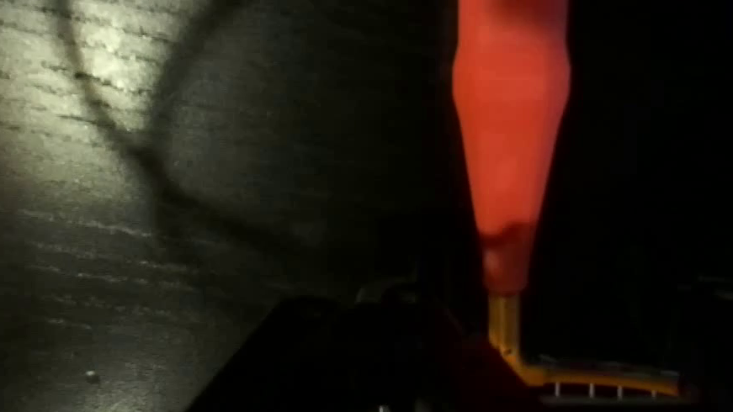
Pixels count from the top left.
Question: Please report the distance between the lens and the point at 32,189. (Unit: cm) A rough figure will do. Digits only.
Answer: 16

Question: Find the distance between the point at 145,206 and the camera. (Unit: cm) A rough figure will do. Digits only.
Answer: 17

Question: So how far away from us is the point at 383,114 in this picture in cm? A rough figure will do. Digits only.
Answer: 16

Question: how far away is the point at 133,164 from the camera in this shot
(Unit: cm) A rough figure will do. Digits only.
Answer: 16

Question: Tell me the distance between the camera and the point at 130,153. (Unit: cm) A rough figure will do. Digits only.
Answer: 16

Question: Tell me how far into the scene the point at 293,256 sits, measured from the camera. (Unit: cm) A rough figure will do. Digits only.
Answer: 17

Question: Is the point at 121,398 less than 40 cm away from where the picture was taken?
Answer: Yep.

